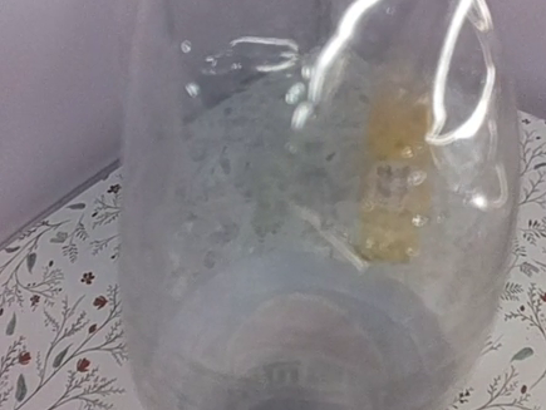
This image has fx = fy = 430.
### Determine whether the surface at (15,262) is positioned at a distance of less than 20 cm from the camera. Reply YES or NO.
NO

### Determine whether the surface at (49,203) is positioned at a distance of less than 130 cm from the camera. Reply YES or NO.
YES

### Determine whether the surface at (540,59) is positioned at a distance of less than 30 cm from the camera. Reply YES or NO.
NO

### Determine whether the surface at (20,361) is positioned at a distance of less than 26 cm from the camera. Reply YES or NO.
NO

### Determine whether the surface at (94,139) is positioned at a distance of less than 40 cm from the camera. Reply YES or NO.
NO

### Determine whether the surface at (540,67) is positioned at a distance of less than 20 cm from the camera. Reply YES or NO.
NO

